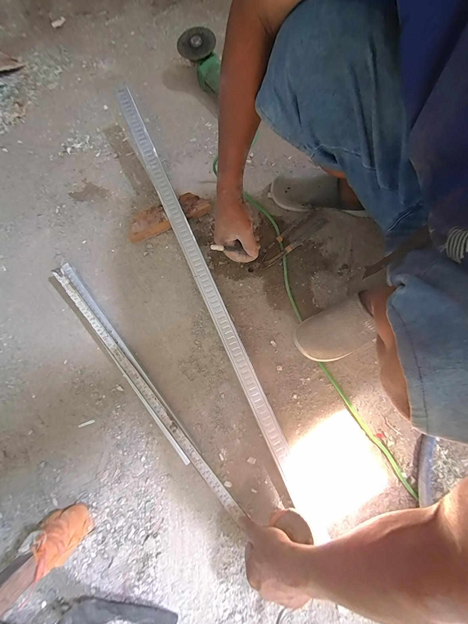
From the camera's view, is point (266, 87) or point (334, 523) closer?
point (266, 87)

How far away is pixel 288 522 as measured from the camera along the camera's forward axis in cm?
40.0

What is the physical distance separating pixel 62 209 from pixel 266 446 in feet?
2.368

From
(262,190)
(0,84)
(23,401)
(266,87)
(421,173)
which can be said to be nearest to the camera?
(421,173)

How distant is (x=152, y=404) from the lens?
481 millimetres

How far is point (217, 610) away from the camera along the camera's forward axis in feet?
1.389

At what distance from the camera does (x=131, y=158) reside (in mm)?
647

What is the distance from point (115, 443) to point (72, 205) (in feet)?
1.827

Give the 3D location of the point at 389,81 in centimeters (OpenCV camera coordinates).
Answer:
(15.9, -23.5, 25.2)

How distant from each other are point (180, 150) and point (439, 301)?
0.690m

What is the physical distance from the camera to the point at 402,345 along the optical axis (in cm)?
19.2

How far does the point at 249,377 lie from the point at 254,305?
158 millimetres

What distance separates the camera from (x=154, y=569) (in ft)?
1.428

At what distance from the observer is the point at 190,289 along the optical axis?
55.8 cm

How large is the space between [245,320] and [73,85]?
844mm

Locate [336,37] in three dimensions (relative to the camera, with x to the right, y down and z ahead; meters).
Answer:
(0.095, -0.255, 0.229)

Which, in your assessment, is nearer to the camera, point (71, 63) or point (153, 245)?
point (153, 245)

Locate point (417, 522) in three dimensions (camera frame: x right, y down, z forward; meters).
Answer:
(0.174, 0.199, 0.233)

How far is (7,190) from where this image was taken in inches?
24.90

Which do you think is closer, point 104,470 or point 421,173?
point 421,173

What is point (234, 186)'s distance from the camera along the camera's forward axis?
1.346ft

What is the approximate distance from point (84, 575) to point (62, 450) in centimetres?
20.8

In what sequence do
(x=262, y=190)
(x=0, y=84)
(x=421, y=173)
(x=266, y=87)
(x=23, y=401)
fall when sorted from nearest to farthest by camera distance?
(x=421, y=173)
(x=266, y=87)
(x=23, y=401)
(x=262, y=190)
(x=0, y=84)
